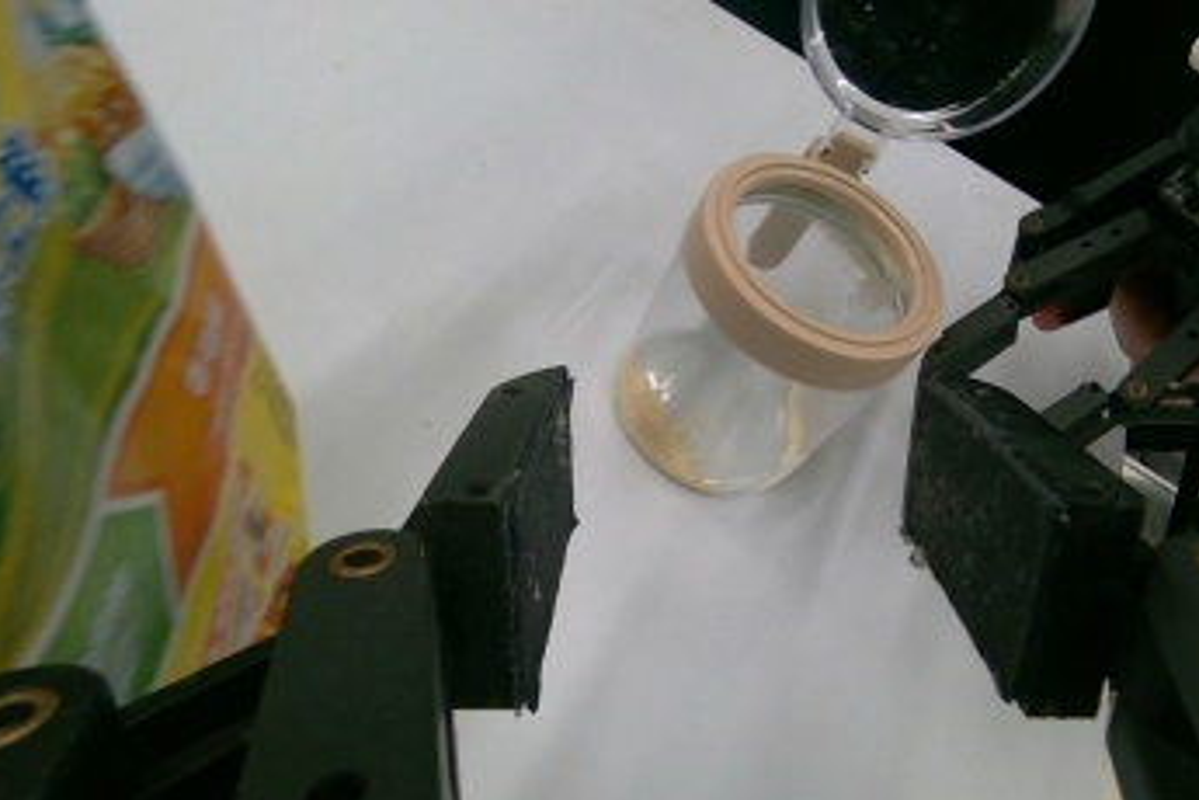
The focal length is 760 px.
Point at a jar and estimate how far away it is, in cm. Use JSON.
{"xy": [794, 318], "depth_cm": 20.2}
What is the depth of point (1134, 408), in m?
0.227
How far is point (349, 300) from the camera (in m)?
0.266
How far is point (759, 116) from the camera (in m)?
0.411
